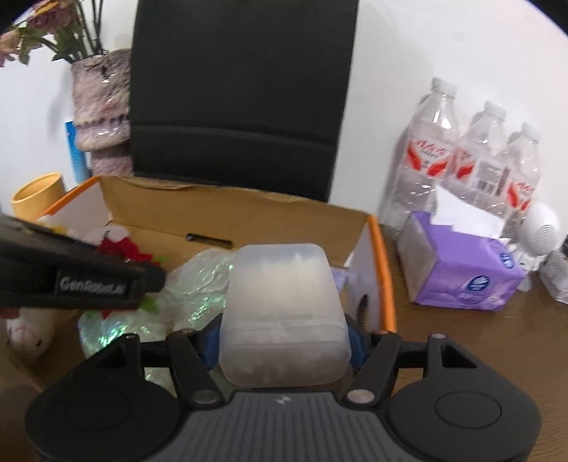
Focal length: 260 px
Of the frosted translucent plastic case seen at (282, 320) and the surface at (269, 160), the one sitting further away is the surface at (269, 160).
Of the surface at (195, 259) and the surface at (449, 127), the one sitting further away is the surface at (449, 127).
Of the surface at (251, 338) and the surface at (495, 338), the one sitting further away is the surface at (495, 338).
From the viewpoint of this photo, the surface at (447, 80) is 234 millimeters away.
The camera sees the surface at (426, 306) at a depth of 247 millimeters.
